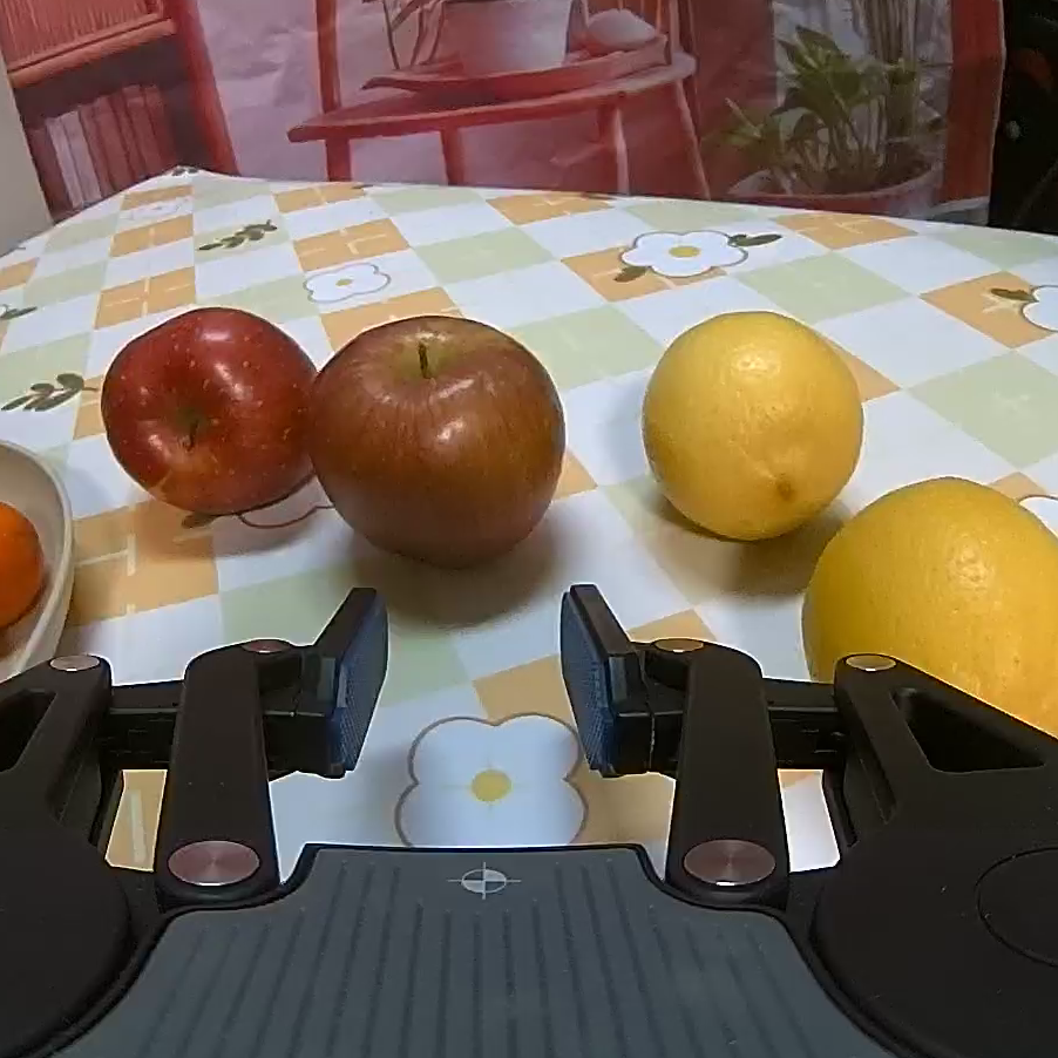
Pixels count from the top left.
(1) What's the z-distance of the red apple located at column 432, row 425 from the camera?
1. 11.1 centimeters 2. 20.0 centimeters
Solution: 2. 20.0 centimeters
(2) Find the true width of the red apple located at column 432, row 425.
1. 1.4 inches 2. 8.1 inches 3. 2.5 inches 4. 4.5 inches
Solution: 3. 2.5 inches
